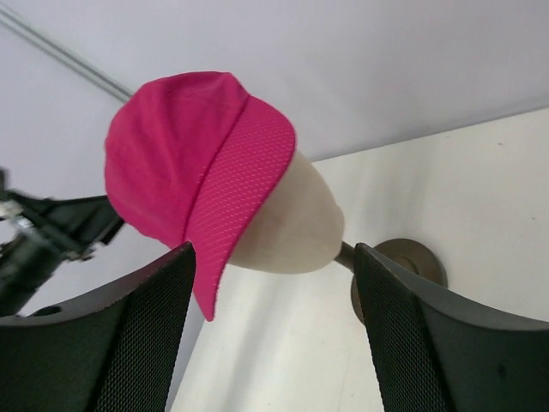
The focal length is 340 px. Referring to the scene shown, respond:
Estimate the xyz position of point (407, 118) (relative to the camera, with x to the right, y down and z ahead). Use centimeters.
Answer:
(23.5, -15.5, 61.5)

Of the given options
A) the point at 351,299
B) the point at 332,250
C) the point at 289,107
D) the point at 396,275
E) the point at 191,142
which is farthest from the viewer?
the point at 289,107

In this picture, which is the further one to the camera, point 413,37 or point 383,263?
point 413,37

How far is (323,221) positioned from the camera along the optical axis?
0.930 ft

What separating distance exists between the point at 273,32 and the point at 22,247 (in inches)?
17.98

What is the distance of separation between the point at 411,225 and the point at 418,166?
118 mm

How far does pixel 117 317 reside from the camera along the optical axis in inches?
3.06

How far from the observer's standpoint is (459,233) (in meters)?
0.49

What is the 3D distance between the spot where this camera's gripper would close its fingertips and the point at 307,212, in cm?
12.0

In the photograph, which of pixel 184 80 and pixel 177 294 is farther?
pixel 184 80

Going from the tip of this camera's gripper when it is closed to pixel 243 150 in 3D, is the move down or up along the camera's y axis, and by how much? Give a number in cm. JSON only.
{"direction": "up", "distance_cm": 5.3}

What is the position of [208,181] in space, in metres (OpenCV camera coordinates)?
(-0.050, -0.015, 0.234)

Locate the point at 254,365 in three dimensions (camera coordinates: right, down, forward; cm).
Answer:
(-5.1, 32.8, 66.8)

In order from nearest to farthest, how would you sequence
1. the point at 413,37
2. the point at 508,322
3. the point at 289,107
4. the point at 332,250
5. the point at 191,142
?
the point at 508,322, the point at 191,142, the point at 332,250, the point at 413,37, the point at 289,107

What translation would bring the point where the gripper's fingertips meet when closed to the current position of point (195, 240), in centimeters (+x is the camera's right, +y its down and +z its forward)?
(-5.7, 0.9, 8.2)

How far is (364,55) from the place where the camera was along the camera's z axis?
522mm

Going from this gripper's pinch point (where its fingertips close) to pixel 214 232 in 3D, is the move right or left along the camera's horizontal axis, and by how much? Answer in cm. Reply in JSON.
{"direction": "left", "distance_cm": 4.1}

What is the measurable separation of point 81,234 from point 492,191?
0.54 metres

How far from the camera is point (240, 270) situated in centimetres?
87.0

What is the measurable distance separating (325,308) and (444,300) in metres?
0.55

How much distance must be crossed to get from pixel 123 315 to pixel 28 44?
0.89m

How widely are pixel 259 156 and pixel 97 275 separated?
0.71 meters

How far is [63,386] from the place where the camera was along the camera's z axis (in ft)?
0.20

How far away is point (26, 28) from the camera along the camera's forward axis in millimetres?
710

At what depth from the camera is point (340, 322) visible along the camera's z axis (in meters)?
0.57

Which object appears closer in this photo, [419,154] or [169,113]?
[169,113]

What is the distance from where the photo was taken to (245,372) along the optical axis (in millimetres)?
678
